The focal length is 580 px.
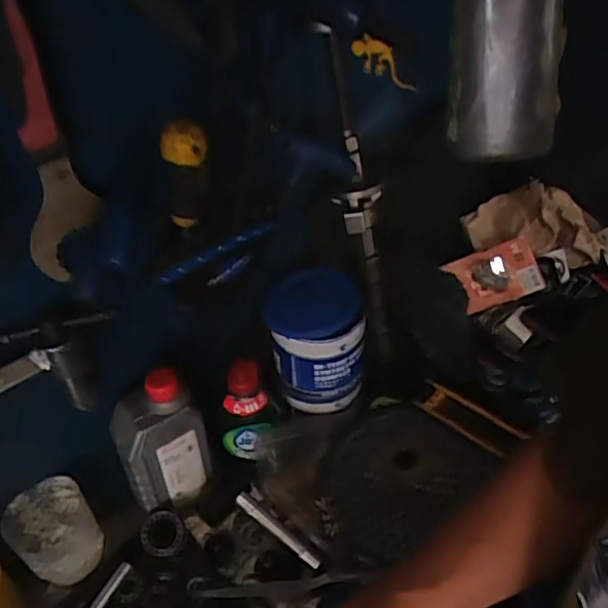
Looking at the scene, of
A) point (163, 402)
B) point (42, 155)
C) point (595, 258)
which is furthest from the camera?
point (595, 258)

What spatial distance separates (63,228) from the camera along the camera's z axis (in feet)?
1.497

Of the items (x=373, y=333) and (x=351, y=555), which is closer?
(x=351, y=555)

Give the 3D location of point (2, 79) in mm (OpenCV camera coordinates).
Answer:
(-195, -145, 378)

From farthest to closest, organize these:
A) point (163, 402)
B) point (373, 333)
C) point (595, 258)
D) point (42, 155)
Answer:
point (595, 258) → point (373, 333) → point (163, 402) → point (42, 155)

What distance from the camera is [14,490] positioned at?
1.812ft

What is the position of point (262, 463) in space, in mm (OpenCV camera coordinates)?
(-46, 176, 642)

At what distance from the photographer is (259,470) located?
2.129 ft

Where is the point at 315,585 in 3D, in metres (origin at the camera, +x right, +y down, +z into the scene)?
(0.011, 0.266, 0.551)

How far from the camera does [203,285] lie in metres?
0.539

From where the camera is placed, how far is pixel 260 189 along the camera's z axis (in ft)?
1.753

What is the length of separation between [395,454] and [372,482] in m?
0.037

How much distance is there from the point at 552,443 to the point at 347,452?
0.267 metres

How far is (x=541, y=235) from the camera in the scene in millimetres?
772

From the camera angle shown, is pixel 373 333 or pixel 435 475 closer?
pixel 435 475

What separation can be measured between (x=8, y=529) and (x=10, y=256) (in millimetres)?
272

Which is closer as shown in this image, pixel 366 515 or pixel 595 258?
pixel 366 515

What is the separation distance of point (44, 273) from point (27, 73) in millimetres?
150

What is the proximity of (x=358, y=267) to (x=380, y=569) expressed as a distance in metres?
0.301

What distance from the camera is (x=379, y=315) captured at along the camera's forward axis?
666mm

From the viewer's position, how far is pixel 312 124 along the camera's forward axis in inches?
27.47

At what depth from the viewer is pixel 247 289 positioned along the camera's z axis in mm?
580

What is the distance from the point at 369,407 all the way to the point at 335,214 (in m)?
0.238
